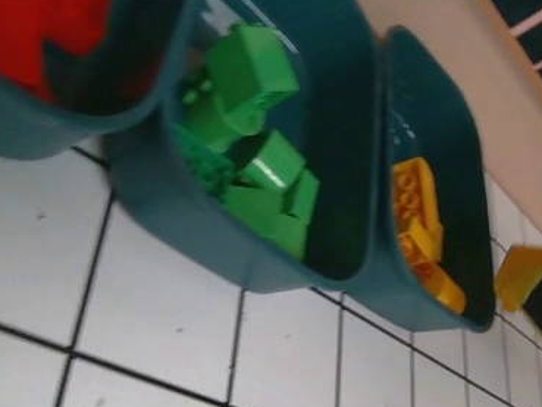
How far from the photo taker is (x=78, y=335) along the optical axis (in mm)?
261

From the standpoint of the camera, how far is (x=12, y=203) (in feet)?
0.849

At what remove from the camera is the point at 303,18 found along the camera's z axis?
1.472 ft

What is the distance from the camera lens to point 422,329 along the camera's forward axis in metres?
0.467

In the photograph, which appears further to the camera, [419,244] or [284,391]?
[419,244]

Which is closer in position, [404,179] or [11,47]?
[11,47]

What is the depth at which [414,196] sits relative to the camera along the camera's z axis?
0.469 meters

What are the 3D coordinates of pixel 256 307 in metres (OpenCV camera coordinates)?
(-0.009, 0.065, 0.356)

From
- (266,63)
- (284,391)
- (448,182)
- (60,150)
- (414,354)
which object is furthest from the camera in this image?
(448,182)

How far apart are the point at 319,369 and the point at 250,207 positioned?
0.123m

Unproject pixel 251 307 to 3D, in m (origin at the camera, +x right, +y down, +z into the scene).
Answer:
(-0.012, 0.064, 0.354)

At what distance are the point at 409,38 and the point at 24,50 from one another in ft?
1.156

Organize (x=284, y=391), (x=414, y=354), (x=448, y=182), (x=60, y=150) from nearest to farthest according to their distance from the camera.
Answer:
(x=60, y=150) < (x=284, y=391) < (x=414, y=354) < (x=448, y=182)

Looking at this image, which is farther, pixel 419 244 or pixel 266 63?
pixel 419 244

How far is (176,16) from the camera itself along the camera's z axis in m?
0.280

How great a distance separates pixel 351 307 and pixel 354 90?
0.528 ft

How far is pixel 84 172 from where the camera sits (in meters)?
0.294

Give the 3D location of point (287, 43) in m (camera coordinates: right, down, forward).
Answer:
(0.012, -0.121, 0.460)

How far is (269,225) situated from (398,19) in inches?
12.68

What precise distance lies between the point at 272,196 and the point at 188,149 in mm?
63

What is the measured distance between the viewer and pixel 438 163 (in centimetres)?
57.2

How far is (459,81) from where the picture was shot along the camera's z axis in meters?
0.638

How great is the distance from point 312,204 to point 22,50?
22.2 centimetres
